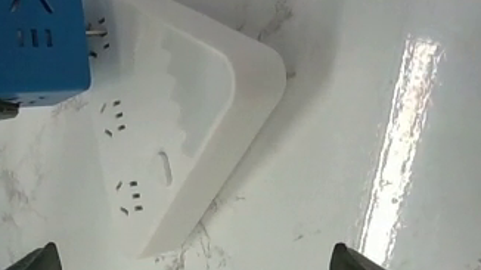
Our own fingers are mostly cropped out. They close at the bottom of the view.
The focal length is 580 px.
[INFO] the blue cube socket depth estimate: 24.3 centimetres
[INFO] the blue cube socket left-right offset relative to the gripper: Left 8.0 centimetres
